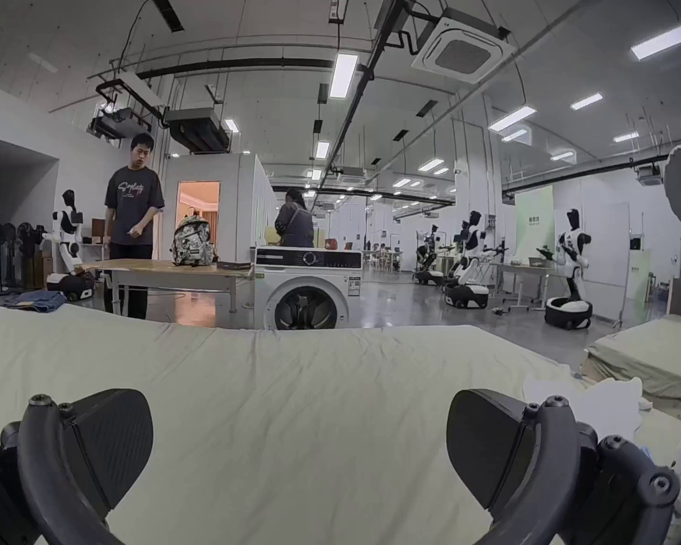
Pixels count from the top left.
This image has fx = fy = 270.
1. The spot at <519, 378> — depth? (in cm) Round it. Number only.
55
2. Which is at less depth: the spot at <99, 259> or the spot at <224, 175>?
spot at <99, 259>
3. Estimate depth: the spot at <145, 384>. (in cm) Round it. Number only.
41
